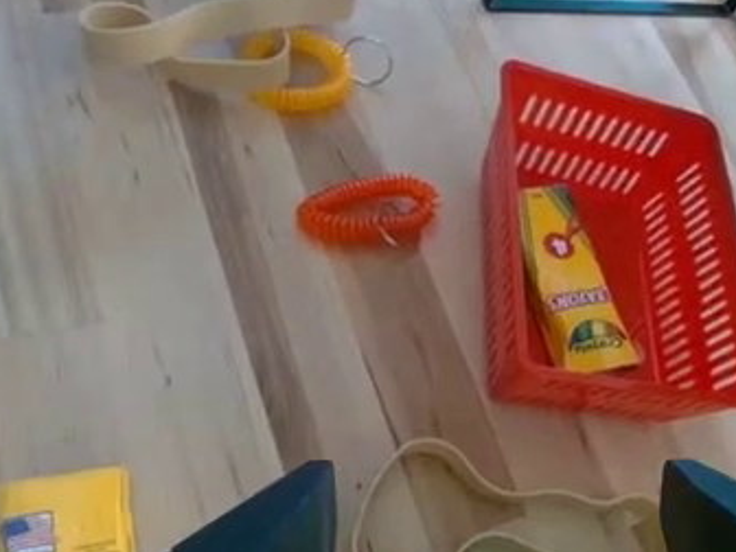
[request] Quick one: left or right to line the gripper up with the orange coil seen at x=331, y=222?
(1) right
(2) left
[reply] (2) left
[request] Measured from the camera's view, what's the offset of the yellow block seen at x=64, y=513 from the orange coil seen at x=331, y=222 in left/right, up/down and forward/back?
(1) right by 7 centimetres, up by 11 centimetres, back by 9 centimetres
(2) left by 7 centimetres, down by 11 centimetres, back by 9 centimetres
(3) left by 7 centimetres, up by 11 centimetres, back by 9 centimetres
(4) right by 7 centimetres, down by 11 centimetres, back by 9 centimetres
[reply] (2) left by 7 centimetres, down by 11 centimetres, back by 9 centimetres
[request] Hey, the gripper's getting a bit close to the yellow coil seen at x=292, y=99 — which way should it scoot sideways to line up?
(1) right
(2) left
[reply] (2) left
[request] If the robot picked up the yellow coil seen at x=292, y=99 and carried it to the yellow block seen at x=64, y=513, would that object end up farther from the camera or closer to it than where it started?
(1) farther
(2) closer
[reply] (2) closer
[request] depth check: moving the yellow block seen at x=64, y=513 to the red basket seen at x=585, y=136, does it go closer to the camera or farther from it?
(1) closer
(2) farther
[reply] (2) farther
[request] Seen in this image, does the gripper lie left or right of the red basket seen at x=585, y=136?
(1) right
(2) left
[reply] (2) left
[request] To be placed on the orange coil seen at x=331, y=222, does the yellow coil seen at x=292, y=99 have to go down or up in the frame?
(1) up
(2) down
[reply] (2) down
